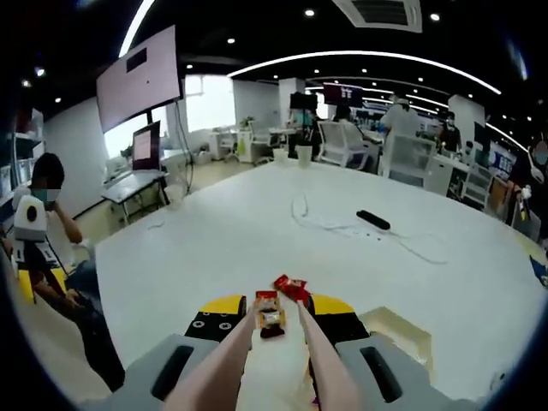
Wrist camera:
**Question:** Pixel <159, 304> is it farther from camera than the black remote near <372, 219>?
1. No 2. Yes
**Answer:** 1

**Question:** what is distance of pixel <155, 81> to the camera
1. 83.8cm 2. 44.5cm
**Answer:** 2

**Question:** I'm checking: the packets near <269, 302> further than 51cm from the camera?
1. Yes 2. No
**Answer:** 2

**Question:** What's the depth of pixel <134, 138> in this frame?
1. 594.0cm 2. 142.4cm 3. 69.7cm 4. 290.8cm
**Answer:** 3

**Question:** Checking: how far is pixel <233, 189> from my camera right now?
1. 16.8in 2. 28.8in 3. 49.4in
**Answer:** 2

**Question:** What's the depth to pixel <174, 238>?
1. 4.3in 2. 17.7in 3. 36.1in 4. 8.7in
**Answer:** 2

